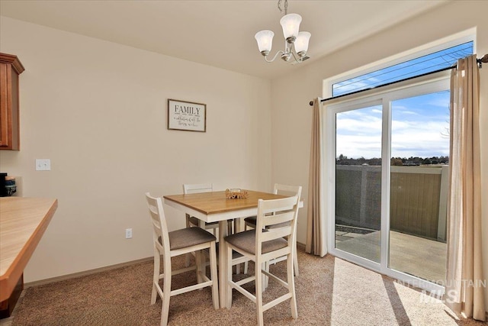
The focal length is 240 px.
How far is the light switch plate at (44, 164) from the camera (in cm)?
248.0
